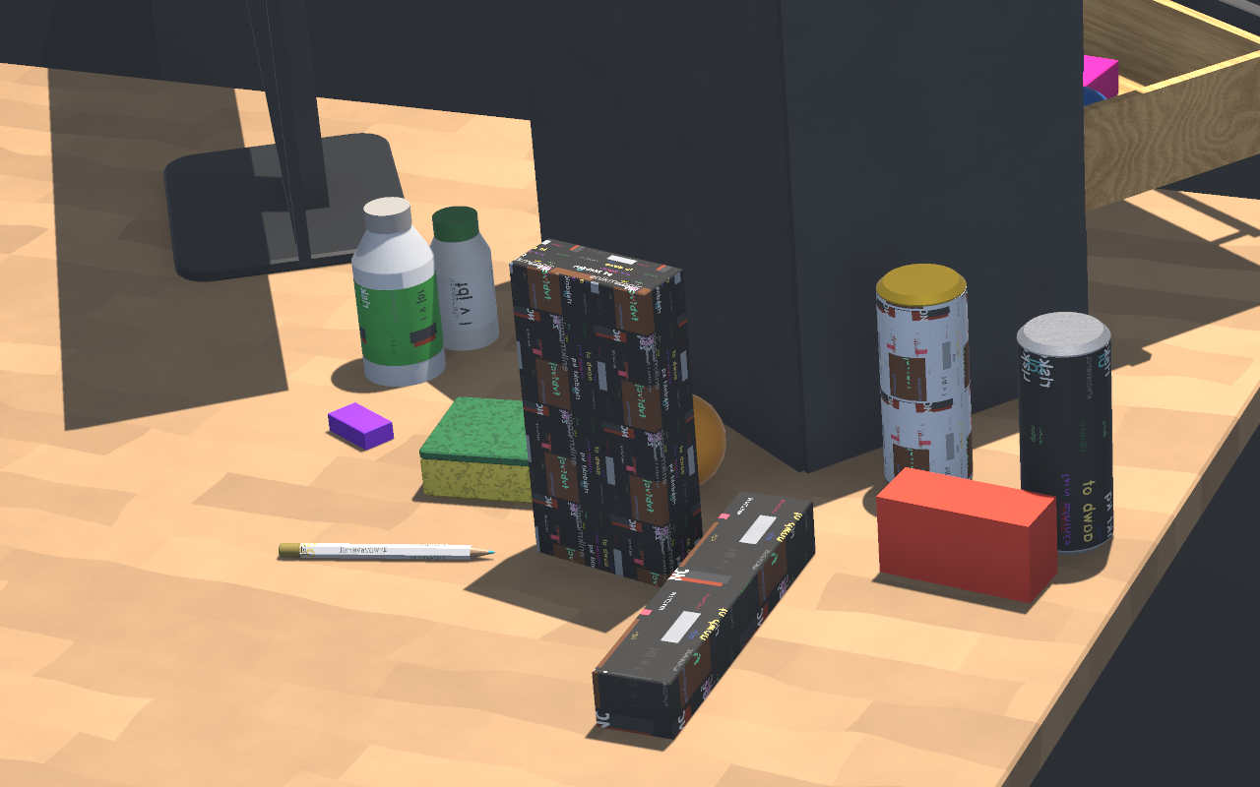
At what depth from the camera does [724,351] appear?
2192mm

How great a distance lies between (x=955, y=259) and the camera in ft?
7.067

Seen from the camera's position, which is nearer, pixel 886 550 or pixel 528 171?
pixel 886 550

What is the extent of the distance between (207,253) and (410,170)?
20.2 cm

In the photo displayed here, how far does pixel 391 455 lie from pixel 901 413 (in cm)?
33.5

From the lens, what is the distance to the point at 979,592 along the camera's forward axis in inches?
79.04

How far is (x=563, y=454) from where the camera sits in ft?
6.699

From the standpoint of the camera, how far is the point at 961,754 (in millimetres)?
1859

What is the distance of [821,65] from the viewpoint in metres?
2.048

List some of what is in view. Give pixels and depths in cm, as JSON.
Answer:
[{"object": "block", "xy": [968, 534], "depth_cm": 199.4}, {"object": "box", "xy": [607, 409], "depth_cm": 200.6}]

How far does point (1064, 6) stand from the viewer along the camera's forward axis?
2.129 meters

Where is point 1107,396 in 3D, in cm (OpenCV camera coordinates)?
(27.1, 0.2, 200.4)

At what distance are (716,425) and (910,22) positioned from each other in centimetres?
26.7

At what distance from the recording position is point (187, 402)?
2.303 m

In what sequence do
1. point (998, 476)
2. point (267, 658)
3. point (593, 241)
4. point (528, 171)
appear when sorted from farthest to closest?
point (528, 171)
point (593, 241)
point (998, 476)
point (267, 658)

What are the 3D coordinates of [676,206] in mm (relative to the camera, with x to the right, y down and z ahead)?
(29, -116, 2190)

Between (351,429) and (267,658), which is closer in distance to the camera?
(267,658)

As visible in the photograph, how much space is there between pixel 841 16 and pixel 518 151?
63.8cm
